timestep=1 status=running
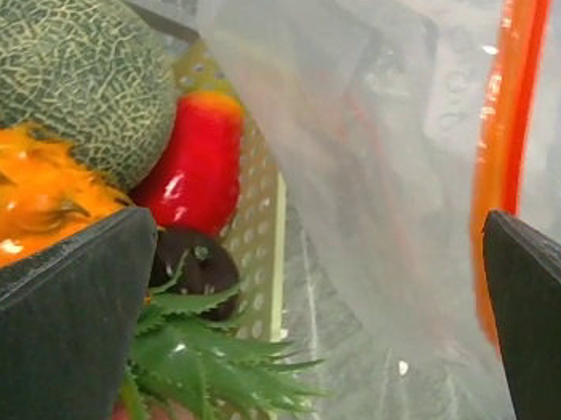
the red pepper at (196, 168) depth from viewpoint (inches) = 14.5
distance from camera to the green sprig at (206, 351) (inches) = 10.3
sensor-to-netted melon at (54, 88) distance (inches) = 11.1
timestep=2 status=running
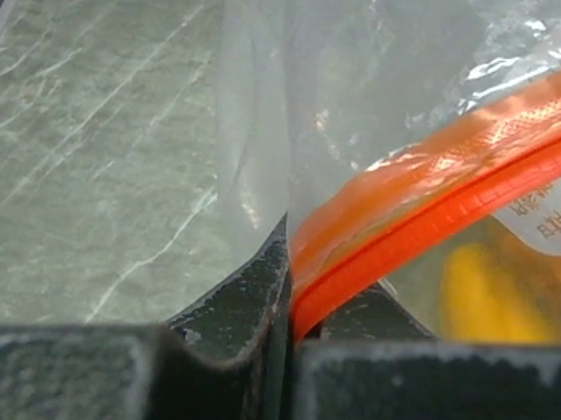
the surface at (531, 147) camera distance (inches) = 2.7
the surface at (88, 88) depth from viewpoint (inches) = 17.8
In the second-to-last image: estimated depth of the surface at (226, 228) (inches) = 15.8
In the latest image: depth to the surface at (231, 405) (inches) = 1.9
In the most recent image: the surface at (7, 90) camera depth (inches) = 18.0
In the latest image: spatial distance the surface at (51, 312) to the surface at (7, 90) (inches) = 6.3
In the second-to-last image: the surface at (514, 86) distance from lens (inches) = 6.1
